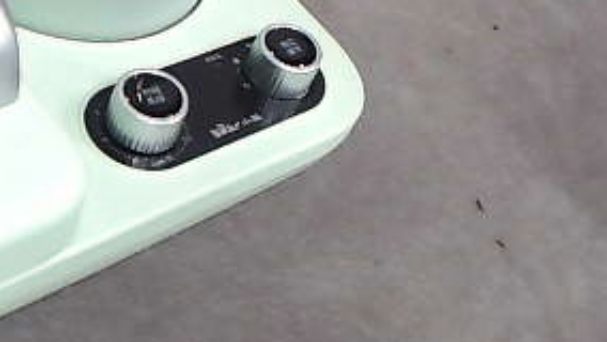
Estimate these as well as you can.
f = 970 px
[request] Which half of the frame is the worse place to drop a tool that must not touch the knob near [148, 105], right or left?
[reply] left
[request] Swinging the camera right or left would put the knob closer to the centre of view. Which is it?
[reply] left
